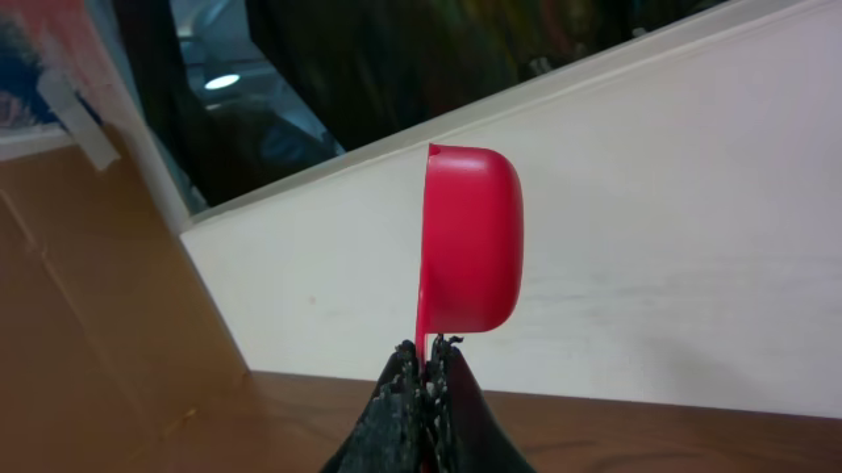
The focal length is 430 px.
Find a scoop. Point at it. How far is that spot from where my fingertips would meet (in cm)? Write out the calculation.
Where the fingertips would meet: at (415, 390), depth ≈ 9.5 cm
Scoop: at (471, 234), depth ≈ 9.5 cm
Forward = object depth - fingertip depth = 9.5 - 9.5 = 0.0 cm
Right of the fingertips ≈ 1.2 cm
Down from the fingertips ≈ -3.5 cm
Total distance = √(forward² + right² + down²) = √(0.0² + 1.2² + (-3.5)²) = 3.7 cm
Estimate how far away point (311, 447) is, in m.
0.640
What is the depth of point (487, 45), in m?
0.623
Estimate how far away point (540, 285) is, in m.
0.501
